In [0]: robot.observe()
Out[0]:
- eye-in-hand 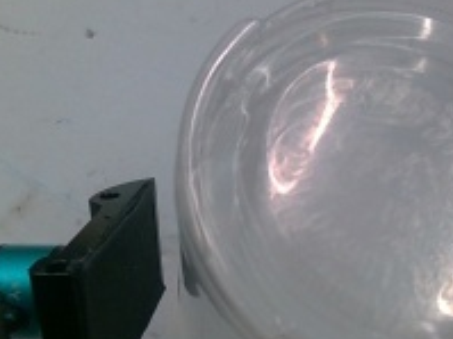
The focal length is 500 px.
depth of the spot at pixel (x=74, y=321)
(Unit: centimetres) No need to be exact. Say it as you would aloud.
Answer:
Eight centimetres
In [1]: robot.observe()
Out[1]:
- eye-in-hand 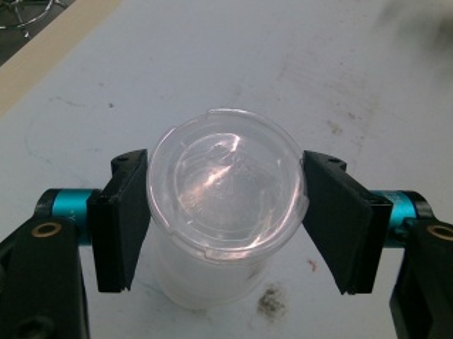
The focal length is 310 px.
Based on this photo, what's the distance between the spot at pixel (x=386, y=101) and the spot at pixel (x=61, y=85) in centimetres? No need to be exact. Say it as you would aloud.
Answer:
Forty centimetres
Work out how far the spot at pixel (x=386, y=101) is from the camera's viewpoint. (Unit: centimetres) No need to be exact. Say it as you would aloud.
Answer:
Forty centimetres
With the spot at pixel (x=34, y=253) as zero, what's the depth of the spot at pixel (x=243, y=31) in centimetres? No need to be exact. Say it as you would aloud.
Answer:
Thirty-six centimetres
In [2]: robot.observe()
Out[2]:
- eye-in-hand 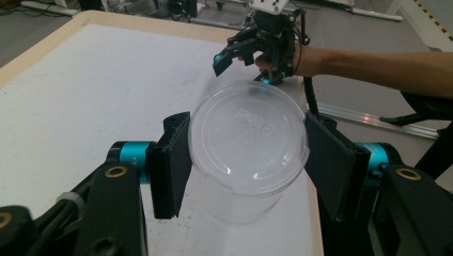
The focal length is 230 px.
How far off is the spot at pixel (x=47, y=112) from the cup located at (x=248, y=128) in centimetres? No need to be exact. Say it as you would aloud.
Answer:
Thirty-nine centimetres
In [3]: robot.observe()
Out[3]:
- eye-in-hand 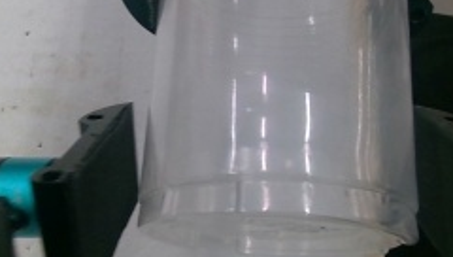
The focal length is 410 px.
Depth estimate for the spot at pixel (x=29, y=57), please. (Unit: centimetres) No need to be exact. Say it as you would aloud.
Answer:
Twenty-four centimetres
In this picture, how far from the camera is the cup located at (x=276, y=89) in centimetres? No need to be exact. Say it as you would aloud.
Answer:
Eight centimetres
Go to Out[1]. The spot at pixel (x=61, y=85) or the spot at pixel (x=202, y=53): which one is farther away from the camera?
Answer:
The spot at pixel (x=202, y=53)
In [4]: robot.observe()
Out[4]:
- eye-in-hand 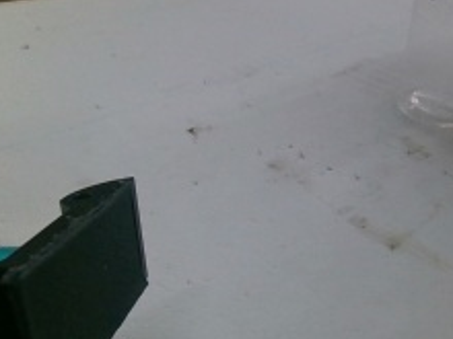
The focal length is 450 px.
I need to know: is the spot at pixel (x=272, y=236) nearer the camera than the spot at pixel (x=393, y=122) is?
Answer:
Yes
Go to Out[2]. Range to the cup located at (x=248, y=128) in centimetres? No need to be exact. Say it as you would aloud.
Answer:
Eleven centimetres
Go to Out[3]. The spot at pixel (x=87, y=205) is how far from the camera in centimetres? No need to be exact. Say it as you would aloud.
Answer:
Eight centimetres
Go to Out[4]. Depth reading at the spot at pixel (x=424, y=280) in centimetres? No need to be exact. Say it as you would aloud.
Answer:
Sixteen centimetres
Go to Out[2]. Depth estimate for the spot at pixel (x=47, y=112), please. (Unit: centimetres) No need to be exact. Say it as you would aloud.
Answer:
Thirty-six centimetres
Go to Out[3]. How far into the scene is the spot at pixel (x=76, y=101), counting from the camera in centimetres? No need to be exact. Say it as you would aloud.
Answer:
Twenty-four centimetres
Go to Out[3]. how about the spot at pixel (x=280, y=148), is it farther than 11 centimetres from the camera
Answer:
No
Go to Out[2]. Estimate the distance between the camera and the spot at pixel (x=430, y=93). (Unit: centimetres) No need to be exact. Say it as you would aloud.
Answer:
Thirty-eight centimetres
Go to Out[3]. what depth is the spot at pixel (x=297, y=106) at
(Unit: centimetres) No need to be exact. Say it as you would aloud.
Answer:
Eight centimetres
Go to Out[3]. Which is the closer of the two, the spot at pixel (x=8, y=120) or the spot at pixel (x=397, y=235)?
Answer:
The spot at pixel (x=397, y=235)
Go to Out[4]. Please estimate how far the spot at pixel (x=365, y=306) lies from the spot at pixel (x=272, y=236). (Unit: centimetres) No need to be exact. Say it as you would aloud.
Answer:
Five centimetres
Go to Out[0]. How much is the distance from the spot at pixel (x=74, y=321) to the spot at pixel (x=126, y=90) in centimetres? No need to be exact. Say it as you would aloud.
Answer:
Twenty-two centimetres
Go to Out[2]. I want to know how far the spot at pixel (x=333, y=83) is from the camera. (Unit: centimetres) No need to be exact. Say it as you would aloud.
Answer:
One hundred sixty-eight centimetres
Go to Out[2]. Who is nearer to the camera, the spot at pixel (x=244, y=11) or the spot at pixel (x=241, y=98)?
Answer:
The spot at pixel (x=241, y=98)
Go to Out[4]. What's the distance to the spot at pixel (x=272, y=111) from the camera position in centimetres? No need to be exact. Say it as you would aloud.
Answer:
Twenty-six centimetres
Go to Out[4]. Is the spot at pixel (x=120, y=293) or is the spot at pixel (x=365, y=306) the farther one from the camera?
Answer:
The spot at pixel (x=365, y=306)
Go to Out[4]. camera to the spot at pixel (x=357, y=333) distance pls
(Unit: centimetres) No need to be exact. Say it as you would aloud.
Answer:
Fourteen centimetres
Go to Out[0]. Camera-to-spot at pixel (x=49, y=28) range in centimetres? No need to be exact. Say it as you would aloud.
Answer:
Thirty centimetres
